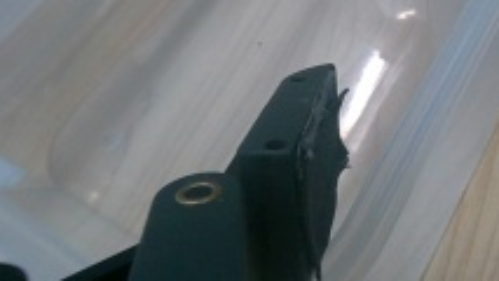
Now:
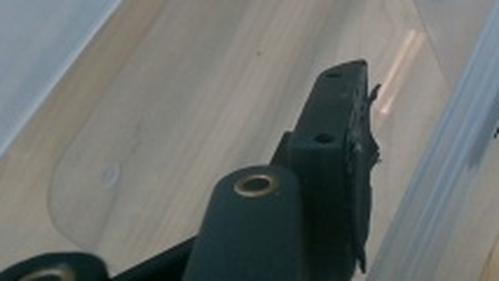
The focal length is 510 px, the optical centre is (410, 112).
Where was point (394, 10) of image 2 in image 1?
[382, 5]
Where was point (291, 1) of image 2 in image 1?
out of view
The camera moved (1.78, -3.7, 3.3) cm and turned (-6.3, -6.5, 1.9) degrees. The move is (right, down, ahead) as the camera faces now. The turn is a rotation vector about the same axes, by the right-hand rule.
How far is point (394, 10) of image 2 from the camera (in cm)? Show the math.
Match in image 1: (382, 5)
Lens distortion: small
Corrected for the turn = (382, 5) rotated by (6.3, 6.5, -1.9) degrees = (435, -55)
Disparity in y = -55 - 10 = -65 px
Pixels from centre = -55 - 112 = -167 px
Depth = (focal length * move down - pixels from centre * move ahead) / disparity = (510 * (-3.7) - (-167) * 3.3) / (-65) = (-1887 - (-551.1)) / (-65) = -1335.9 / (-65) = 20.6 cm
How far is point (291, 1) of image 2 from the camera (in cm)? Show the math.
Match in image 1: out of view, so can't triangulate
Depth by eye ≈ 21.6 cm
